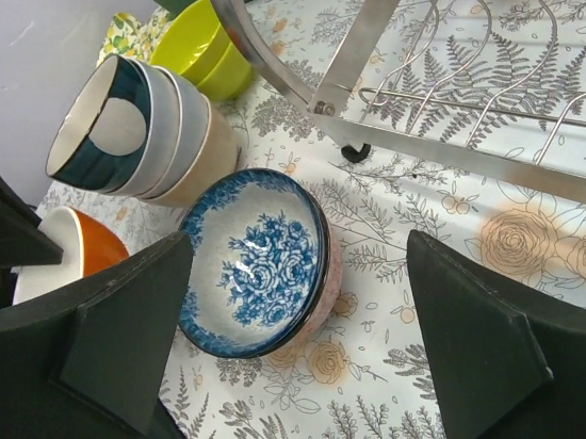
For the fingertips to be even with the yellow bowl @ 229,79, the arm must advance 28.1 cm.
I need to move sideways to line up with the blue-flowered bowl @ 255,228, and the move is 3.4 cm left.
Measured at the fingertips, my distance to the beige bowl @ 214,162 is 24.2 cm.
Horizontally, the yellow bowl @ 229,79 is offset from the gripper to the left.
